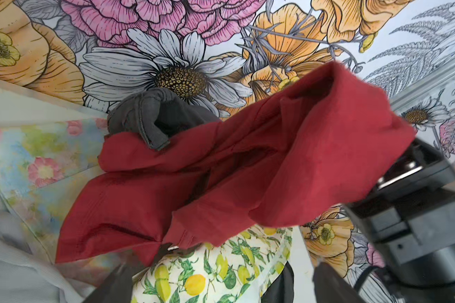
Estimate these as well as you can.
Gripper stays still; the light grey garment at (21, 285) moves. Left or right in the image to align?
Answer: Right.
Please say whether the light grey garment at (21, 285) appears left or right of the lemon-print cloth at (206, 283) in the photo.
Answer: Left.
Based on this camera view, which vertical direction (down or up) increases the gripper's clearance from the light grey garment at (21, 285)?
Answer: Up.
